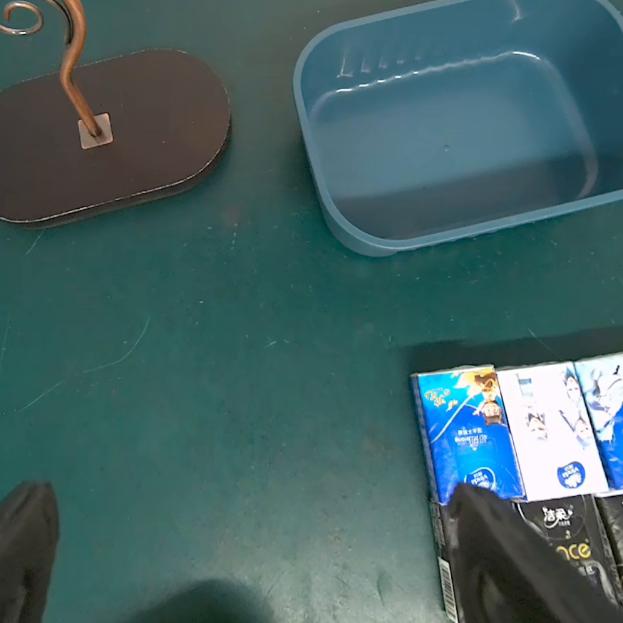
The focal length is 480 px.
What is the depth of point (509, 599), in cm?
7.5
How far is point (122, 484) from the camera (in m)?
0.328
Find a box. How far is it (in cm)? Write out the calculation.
Position in the image: (542, 394)
Endpoints: (512, 439), (589, 420)
Size in the image = √((589 − 512)² + (439 − 420)²) = 79 px
True size ≈ 5.0 cm
Depth = focal length × true size / size in the image = 480 × 5.0 / 79 = 30.4 cm
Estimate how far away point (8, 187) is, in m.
0.373
